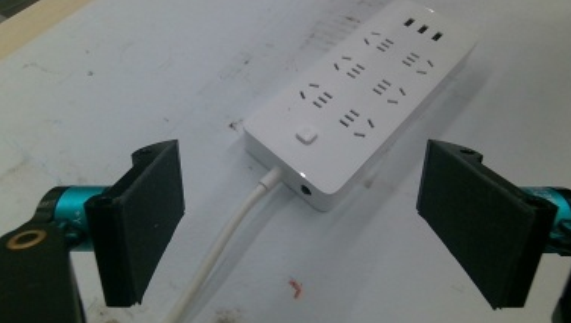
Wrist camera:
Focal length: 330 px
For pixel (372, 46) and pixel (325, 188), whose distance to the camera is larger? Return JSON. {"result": "pixel (372, 46)"}
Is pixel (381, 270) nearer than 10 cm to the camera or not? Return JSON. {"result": false}
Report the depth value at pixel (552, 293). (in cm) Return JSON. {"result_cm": 21.4}
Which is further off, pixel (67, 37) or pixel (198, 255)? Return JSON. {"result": "pixel (67, 37)"}
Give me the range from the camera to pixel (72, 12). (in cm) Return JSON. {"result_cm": 36.6}
